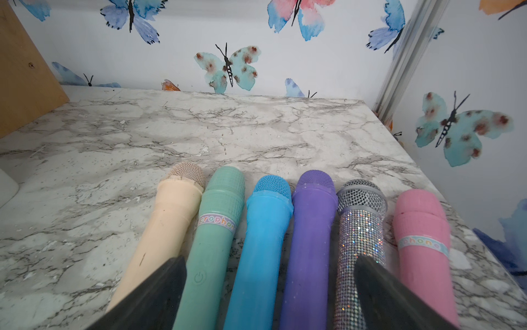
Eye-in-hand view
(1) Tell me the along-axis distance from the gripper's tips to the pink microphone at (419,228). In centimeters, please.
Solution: About 7 centimeters
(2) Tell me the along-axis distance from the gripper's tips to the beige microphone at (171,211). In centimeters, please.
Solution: About 7 centimeters
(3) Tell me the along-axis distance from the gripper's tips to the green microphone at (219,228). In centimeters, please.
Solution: About 6 centimeters
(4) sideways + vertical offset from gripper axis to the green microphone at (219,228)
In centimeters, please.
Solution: 4 centimeters to the left, 3 centimeters down
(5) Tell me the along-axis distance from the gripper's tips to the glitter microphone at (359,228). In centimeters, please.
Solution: About 7 centimeters
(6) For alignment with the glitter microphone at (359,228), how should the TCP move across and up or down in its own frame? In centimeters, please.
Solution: 9 centimeters to the right, 4 centimeters down
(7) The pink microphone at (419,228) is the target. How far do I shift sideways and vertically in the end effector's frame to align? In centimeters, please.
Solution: 14 centimeters to the right, 4 centimeters down
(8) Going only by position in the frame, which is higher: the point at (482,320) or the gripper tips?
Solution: The gripper tips
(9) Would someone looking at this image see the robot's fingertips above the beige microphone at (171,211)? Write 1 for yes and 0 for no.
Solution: 0
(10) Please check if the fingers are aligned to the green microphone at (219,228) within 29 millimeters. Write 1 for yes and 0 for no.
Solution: 0
